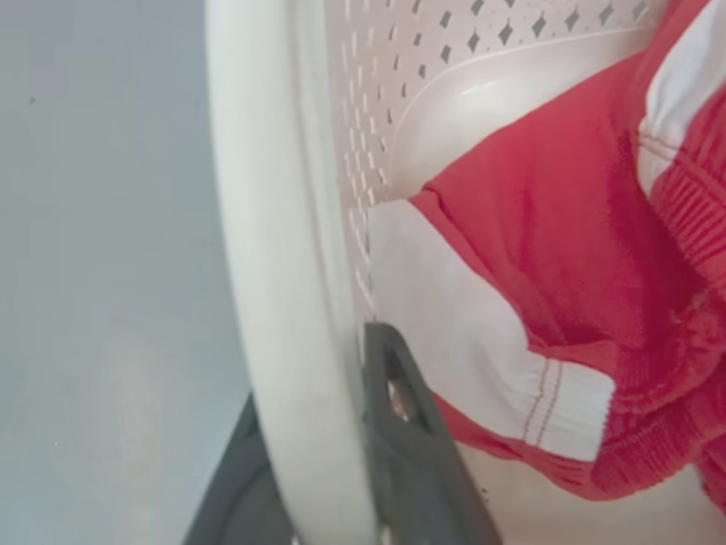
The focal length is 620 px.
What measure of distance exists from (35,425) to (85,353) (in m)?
0.051

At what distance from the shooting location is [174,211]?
387 millimetres

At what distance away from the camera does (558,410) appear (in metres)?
0.153

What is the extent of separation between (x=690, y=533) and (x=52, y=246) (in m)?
0.371

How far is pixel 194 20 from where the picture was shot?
1.341 ft

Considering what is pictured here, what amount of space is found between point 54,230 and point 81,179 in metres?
0.037

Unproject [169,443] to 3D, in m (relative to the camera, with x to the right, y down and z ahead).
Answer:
(-0.108, 0.094, 0.341)

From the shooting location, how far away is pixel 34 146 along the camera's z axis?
0.398 meters

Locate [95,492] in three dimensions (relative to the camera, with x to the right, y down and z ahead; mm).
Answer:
(-153, 125, 350)

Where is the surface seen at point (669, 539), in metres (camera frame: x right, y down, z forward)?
(0.095, 0.083, 0.195)

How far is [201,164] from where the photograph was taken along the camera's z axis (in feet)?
1.289

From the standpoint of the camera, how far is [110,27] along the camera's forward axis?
0.409 m

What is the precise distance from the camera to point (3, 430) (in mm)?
368

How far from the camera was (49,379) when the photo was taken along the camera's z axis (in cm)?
37.2

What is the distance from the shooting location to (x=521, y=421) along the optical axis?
0.518 ft

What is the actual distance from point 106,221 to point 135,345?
0.085 m

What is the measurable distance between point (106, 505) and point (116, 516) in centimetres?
1.0
